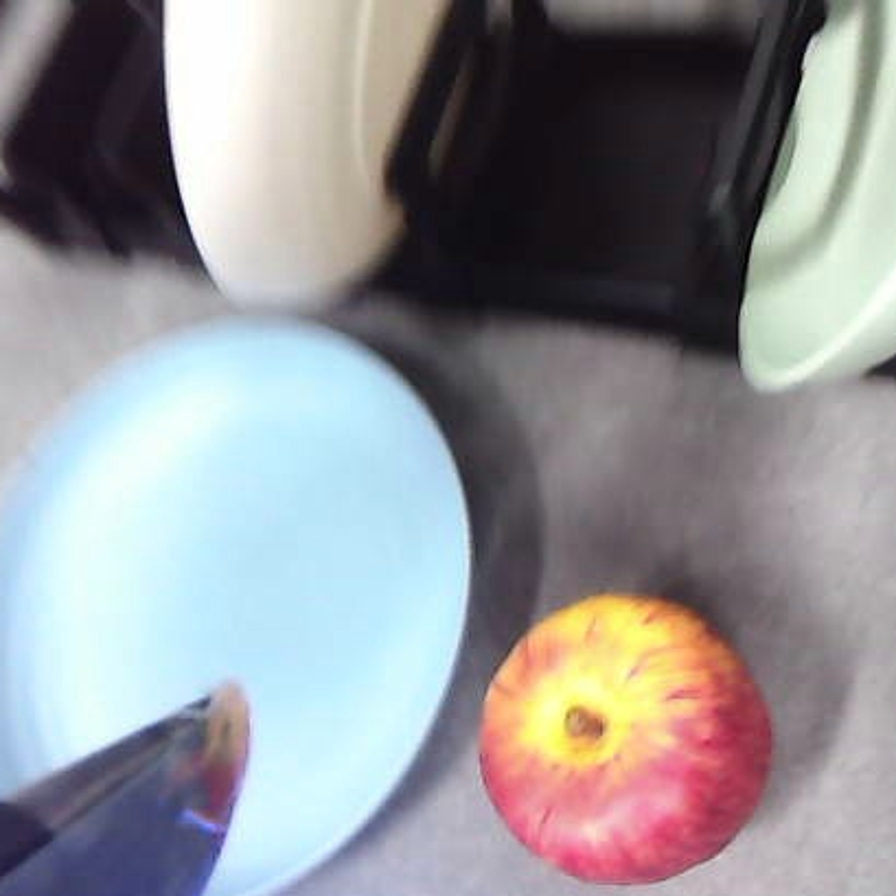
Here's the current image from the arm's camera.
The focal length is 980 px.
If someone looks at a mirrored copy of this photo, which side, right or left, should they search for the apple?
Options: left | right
left
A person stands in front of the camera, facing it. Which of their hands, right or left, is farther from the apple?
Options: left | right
right
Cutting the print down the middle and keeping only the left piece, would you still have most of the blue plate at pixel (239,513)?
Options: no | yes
yes
